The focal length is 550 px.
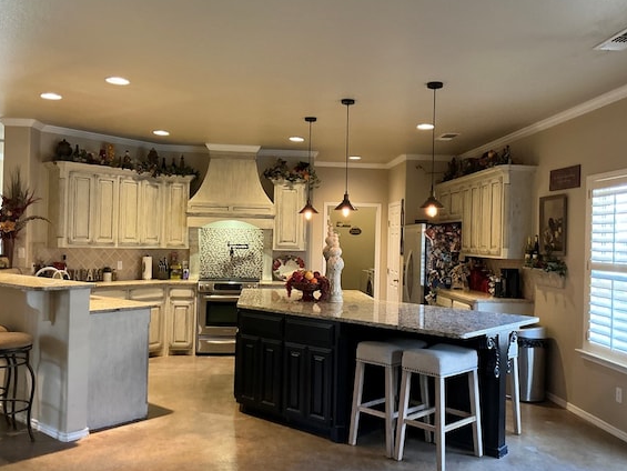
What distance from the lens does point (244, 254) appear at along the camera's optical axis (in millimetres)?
7649

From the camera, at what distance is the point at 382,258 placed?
8720 mm

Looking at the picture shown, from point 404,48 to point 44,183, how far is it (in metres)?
4.67

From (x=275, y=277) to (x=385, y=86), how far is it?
3.84m

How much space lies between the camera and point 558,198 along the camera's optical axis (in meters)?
5.15

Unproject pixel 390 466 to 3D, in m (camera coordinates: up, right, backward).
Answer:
(-1.52, 0.51, -3.62)

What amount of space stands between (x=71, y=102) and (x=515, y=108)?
414 centimetres

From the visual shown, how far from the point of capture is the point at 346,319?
394 centimetres

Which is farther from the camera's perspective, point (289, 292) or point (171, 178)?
point (171, 178)

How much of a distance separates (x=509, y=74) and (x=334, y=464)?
9.89 ft

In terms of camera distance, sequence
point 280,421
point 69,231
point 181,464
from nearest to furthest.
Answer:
1. point 181,464
2. point 280,421
3. point 69,231

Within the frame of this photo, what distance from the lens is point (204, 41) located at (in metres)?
3.49

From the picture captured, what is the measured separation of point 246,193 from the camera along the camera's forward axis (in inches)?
288

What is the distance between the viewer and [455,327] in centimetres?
363

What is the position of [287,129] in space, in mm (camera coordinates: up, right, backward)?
(1203, -289, -6212)

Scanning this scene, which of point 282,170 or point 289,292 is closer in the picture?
point 289,292

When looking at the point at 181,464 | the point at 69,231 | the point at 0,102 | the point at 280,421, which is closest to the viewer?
the point at 181,464

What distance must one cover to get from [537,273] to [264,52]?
3.58 m

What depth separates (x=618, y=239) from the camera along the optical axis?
14.1 feet

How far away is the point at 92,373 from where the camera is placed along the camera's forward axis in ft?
13.8

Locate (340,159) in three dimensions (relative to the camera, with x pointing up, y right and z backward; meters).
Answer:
(1.15, 0.40, -8.24)

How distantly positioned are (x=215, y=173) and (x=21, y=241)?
2.44 m

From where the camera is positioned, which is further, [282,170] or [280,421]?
[282,170]
